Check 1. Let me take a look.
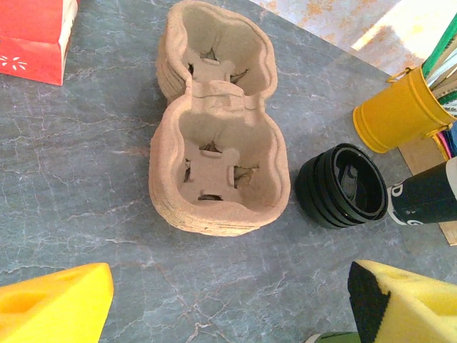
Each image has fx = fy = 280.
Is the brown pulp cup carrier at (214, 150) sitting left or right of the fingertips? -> left
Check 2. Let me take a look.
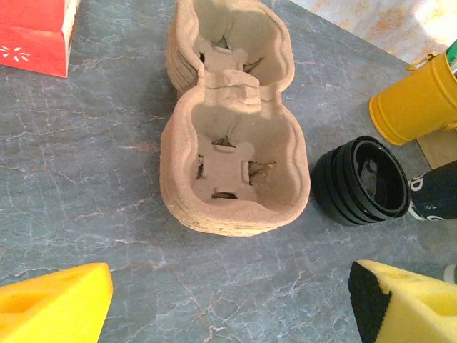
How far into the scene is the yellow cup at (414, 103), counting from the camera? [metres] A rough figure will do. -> 0.39
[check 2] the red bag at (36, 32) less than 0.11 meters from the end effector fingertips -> Nope
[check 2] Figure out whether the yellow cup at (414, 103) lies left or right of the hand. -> right
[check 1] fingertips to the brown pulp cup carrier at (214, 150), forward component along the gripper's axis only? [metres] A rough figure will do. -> 0.17
